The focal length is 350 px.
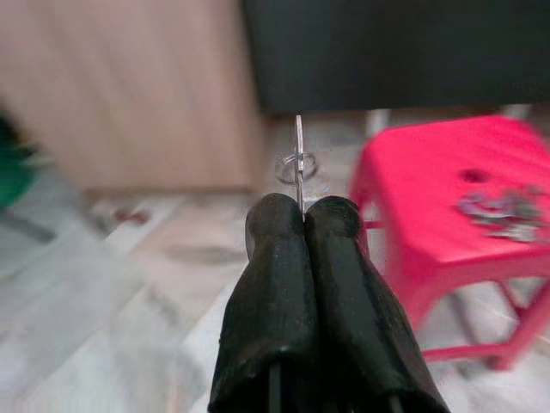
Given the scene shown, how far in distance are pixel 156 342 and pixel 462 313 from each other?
72.8 centimetres

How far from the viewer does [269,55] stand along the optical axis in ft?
2.82

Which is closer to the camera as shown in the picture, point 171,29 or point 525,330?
point 525,330

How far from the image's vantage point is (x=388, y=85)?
905mm

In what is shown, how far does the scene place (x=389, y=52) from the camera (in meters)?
0.84

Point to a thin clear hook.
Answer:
(297, 163)

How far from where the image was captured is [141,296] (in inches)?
35.53

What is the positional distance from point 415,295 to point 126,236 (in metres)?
0.85

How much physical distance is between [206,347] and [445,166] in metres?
0.64

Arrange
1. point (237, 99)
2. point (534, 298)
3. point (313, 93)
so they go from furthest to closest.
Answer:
point (313, 93) > point (237, 99) > point (534, 298)

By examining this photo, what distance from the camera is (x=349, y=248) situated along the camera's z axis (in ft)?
0.23

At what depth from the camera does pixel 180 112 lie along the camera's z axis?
0.81 meters

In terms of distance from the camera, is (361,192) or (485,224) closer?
(485,224)

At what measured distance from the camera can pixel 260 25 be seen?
81.2 cm

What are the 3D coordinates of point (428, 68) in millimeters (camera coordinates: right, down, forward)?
(384, -352, 867)

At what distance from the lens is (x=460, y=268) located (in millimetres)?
413

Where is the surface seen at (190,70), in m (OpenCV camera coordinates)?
(-0.182, -0.289, 0.723)

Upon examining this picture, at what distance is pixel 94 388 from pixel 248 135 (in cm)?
69.9
